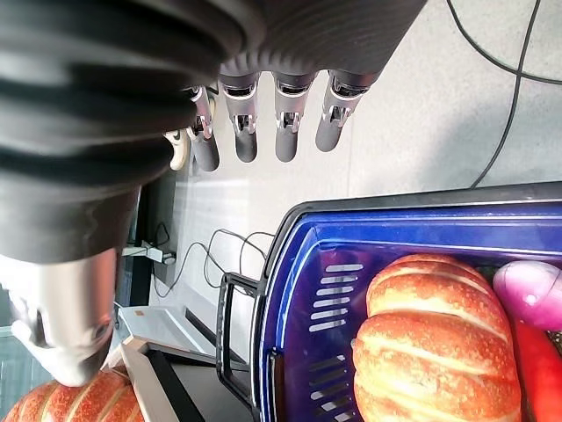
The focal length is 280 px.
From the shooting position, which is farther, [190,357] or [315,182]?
[315,182]

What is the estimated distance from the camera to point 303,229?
10.43 inches

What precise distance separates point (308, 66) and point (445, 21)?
2.001 feet

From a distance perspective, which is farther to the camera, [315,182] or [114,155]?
[315,182]

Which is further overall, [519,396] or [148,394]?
[148,394]

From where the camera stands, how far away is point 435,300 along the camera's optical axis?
0.774 feet

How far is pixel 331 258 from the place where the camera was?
28.4 cm

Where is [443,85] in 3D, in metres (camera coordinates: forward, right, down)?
(0.498, 0.314, -0.246)

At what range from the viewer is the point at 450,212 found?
0.660 ft

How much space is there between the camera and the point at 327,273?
0.29m

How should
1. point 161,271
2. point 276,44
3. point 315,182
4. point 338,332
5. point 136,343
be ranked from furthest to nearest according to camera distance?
point 161,271
point 315,182
point 136,343
point 338,332
point 276,44

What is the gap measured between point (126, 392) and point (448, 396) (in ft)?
1.17

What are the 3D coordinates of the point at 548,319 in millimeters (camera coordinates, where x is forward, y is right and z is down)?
(239, 245, 84)

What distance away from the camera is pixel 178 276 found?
4.058 ft

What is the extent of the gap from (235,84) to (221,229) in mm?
912

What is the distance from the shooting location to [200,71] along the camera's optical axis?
5.5 cm

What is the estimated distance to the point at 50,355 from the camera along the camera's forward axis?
2.31 inches

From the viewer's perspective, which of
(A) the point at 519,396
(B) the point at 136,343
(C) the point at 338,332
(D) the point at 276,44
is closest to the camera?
(D) the point at 276,44

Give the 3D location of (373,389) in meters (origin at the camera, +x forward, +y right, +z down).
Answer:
(0.232, 0.089, 0.139)

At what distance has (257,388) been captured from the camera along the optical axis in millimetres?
290

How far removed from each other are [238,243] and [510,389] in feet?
2.50

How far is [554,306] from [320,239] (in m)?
0.21

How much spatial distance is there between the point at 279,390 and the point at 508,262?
0.854 ft
